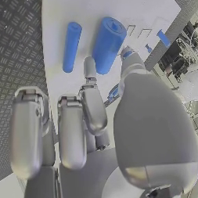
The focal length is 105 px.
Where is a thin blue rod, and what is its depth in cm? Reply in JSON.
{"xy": [71, 46], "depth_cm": 10.1}
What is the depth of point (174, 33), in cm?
45.7
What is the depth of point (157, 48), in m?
0.43
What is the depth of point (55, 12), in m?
0.08
